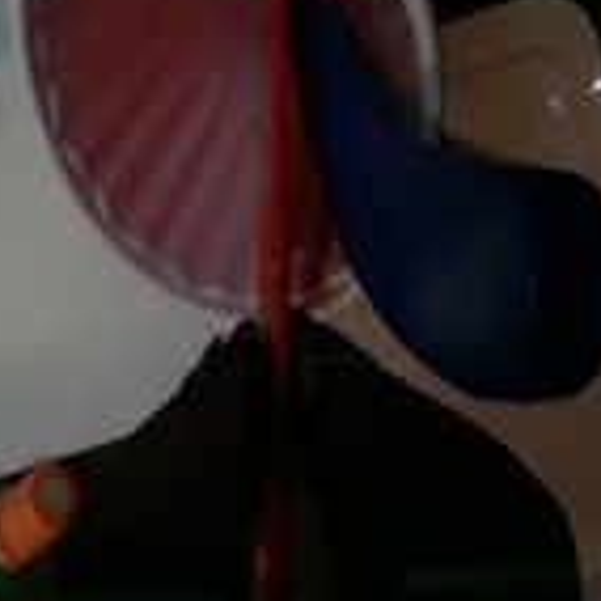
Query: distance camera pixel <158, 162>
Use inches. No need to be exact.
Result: Around 7 in
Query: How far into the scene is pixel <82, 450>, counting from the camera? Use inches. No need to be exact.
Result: Around 16 in
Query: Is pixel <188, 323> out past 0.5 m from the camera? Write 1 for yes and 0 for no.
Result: 0
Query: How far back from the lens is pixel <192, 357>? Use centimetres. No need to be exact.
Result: Around 34 cm
